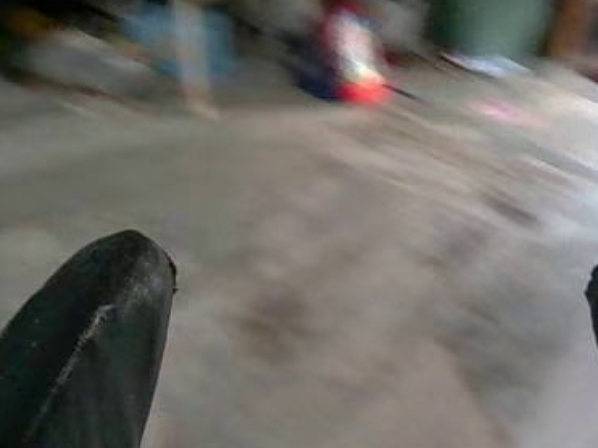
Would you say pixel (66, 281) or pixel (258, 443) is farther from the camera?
Pixel (258, 443).
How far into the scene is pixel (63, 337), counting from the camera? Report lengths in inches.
About 3 in.
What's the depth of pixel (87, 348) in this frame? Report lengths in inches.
About 3 in.
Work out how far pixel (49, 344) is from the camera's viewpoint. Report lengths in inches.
About 3 in.
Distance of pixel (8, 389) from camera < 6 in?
Yes.
